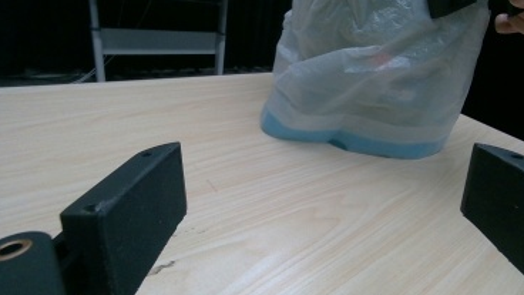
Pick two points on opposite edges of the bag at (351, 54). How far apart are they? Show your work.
Physical size ≈ 23.3 cm
Edge pixels: (280, 38), (470, 81)
Apparent size = √((470 − 280)² + (81 − 38)²) = 195 px
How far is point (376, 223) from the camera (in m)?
0.284
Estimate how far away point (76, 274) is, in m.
0.056
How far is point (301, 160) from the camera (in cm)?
35.5
